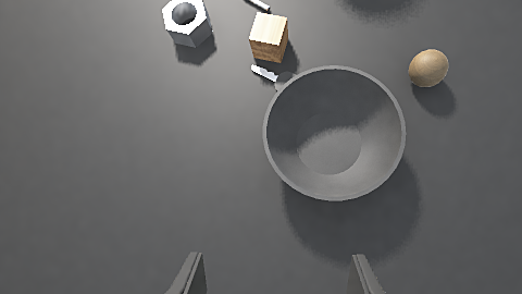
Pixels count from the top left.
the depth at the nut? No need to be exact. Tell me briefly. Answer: 277 mm.
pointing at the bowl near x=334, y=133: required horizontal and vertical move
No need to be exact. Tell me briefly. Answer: Just 49 mm to the right and 18 mm up.
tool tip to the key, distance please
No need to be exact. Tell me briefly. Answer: Around 192 mm to the key.
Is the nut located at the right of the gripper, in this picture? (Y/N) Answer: N.
